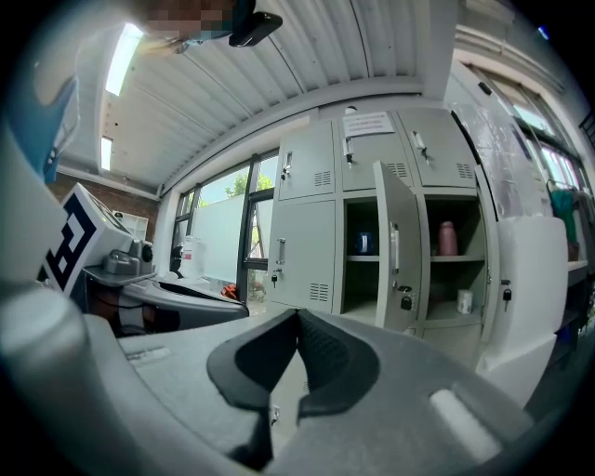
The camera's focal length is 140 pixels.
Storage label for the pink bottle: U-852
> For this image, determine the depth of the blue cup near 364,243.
19.4 inches
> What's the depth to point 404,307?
8.5 inches
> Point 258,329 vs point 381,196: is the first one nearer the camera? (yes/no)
yes
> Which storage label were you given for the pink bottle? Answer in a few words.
U-852
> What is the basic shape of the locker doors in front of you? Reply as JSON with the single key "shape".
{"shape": "rectangular"}
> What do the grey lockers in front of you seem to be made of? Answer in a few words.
Painted metal
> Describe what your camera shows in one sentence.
A gripper with dark jaws is in front of a bank of grey lockers, some of them open with a few containers on their shelves, in a room with windows and a ridged white ceiling.
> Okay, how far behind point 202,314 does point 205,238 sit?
80.6 inches
